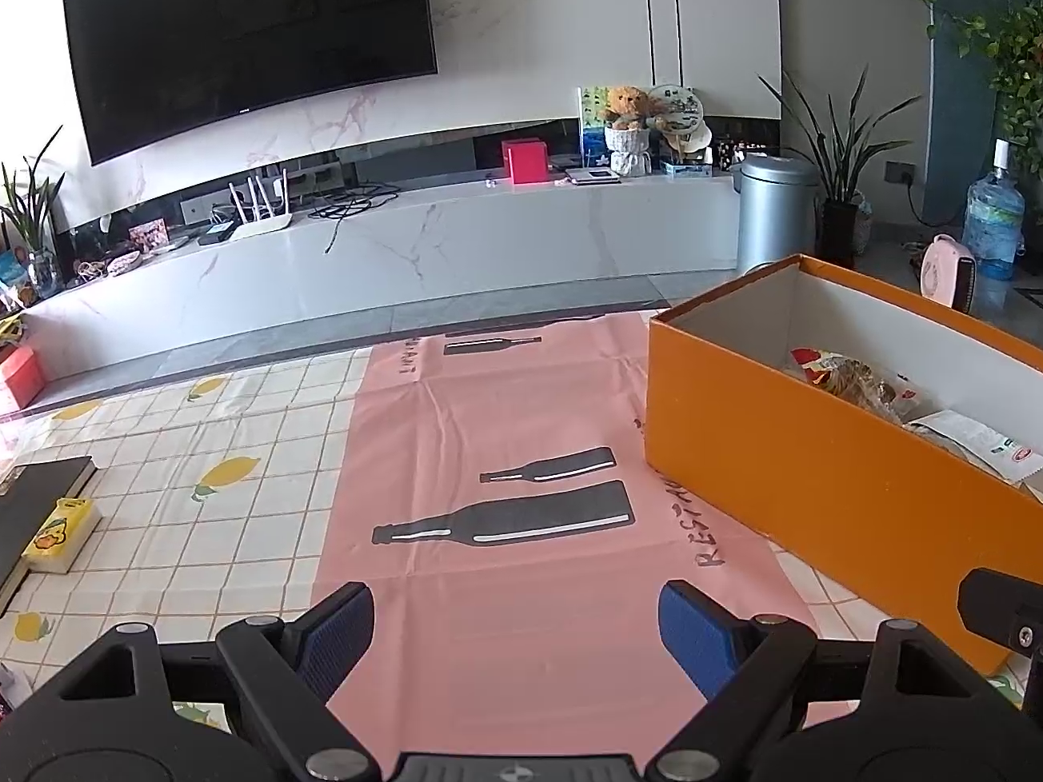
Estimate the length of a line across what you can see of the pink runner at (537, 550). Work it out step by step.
Physical size ≈ 28.2 cm
Opposite edges: (317, 577), (744, 526)
Apparent size = √((744 - 317)² + (577 - 526)²) = 430 px
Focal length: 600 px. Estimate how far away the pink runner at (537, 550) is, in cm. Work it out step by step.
Depth = focal length · physical size / apparent size = 600 · 28.2 / 430 = 39.3 cm
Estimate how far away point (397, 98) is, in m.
1.62
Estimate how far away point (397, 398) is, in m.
0.54
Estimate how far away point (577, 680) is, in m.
0.30
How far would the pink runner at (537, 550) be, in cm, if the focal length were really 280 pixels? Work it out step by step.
Depth = focal length · physical size / apparent size = 280 · 28.2 / 430 = 18.4 cm
